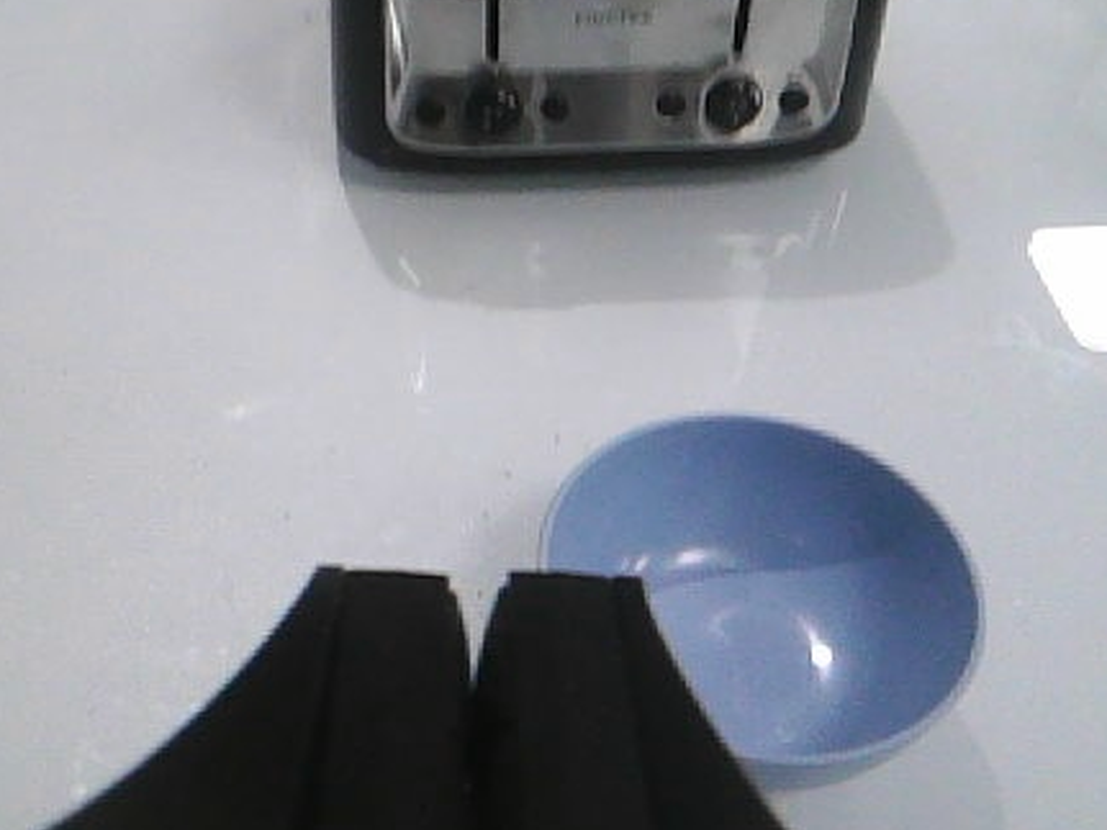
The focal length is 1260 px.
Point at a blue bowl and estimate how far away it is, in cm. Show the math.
Pixel: (812, 587)
Edge pixels: (633, 432), (929, 724)
Size in pixels = √((929 − 633)² + (724 − 432)²) = 416 px
Physical size ≈ 13.1 cm
Distance = focal length × physical size ÷ size in pixels = 1260 × 13.1 ÷ 416 = 39.7 cm
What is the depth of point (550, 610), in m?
0.11
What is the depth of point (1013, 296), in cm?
56.8
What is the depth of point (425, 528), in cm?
47.2
